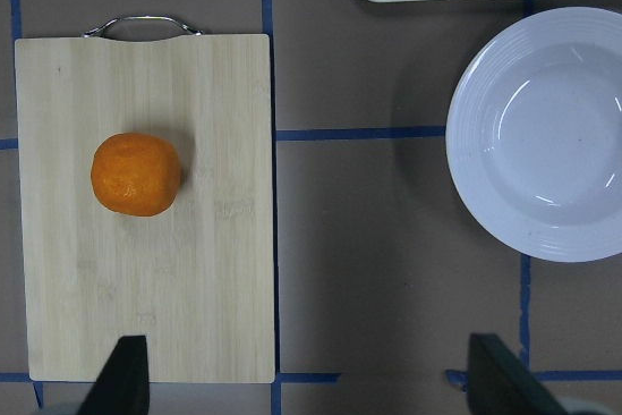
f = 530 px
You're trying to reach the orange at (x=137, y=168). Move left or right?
Going by the photo, left.

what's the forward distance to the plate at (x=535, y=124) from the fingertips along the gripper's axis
Around 0.335 m forward.

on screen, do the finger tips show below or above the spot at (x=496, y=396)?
In the photo, the finger tips are above the spot at (x=496, y=396).

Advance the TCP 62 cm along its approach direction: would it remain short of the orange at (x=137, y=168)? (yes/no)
no

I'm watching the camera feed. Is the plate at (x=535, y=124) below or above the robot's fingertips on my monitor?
The plate at (x=535, y=124) appears above the robot's fingertips in the shot.

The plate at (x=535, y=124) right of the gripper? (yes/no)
yes

